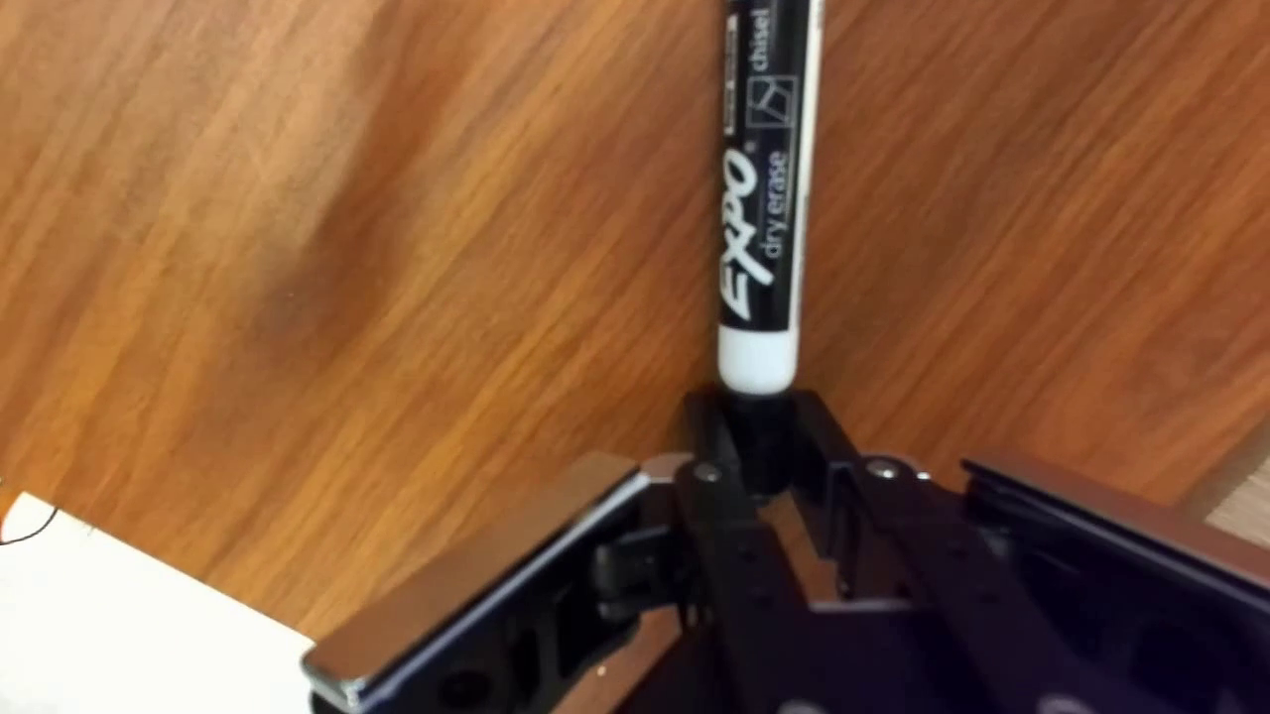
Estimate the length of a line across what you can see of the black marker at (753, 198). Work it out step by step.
Real size: about 1.7 cm
Endpoints: (722, 197), (808, 202)
Size in the image = sqrt((808 - 722)^2 + (202 - 197)^2) = 86 px
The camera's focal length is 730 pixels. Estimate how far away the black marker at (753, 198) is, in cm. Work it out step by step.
Depth = focal length * real size / size in the image = 730 * 1.7 / 86 = 14.4 cm
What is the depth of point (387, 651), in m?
0.087
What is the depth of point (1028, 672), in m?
0.076
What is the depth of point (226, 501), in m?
0.167
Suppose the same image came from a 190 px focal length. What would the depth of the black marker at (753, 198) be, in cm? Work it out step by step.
Depth = focal length * real size / size in the image = 190 * 1.7 / 86 = 3.8 cm
